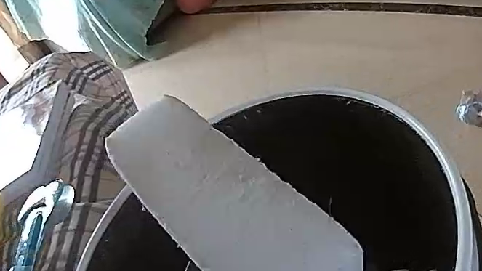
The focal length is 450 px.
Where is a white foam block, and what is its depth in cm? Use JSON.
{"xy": [231, 219], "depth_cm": 10.3}
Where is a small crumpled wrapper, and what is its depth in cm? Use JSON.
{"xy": [475, 108], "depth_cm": 80.9}
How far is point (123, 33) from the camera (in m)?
1.696
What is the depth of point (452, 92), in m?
0.917
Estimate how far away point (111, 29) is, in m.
1.669
